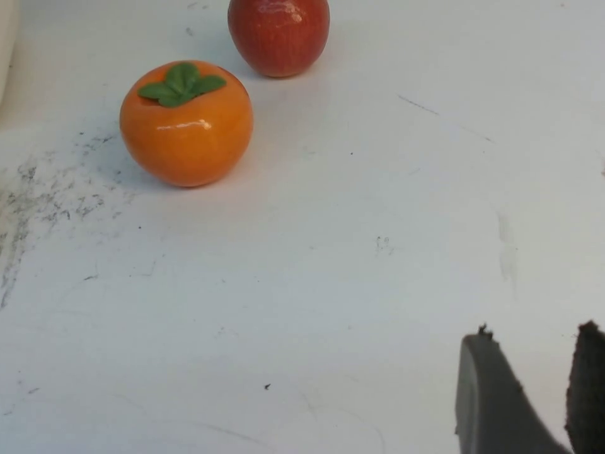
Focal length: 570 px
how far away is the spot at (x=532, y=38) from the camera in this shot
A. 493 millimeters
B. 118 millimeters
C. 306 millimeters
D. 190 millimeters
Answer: A
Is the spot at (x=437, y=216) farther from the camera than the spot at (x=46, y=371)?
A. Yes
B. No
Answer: A
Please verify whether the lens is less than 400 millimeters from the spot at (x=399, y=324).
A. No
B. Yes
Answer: B
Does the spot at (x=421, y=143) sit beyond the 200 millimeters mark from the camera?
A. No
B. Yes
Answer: B
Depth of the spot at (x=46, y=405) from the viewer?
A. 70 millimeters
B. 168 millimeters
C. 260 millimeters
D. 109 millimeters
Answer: C
